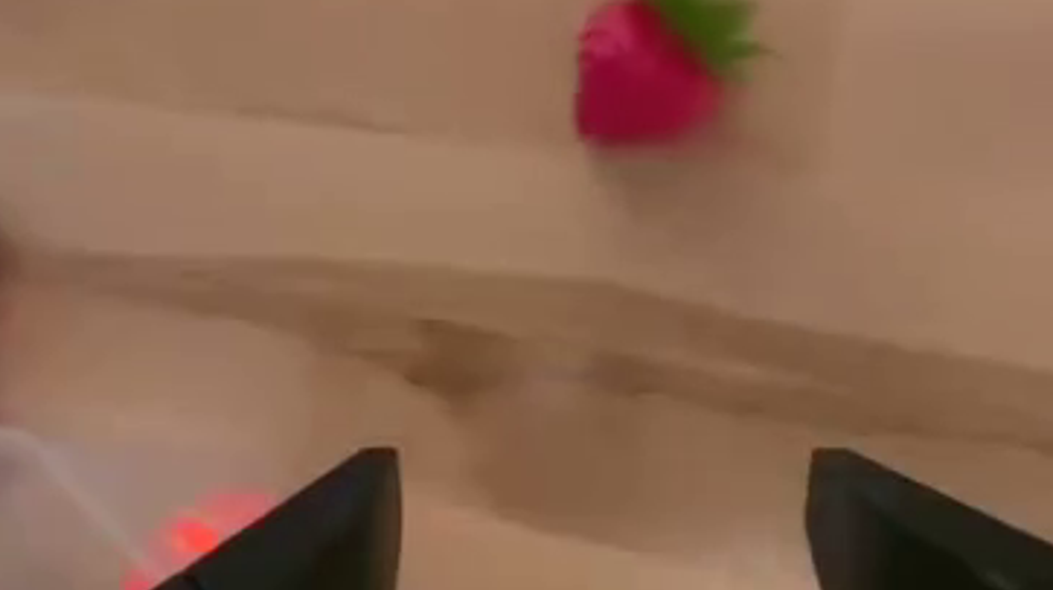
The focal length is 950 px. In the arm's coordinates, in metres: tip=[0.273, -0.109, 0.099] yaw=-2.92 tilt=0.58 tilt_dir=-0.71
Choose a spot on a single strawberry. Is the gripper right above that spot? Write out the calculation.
Single strawberry: pixel (653, 56)
Where the gripper would land: (765, 457)
Error right in the image ≈ -0.017 m
Error up in the image ≈ 0.085 m
Image right, in the arm's axes = (cos(yaw), sin(yaw)) = (cos(-2.92), sin(-2.92)) = (-0.976, -0.220)
Image up, in the arm's axes = (-sin(yaw), cos(yaw)) = (0.220, -0.976)
Move = error right × image right + error up × image up = -0.017 × (-0.976, -0.220) + 0.085 × (0.220, -0.976) = (0.035, -0.079) m
Target = tip + move = (0.273, -0.109) + (0.035, -0.079) = (0.308, -0.188) m
Length of the move = √(0.035² + (-0.079)²) = 0.086 m
Lined up (within 0.02 m)? 0.086 ≥ 0.02, so no
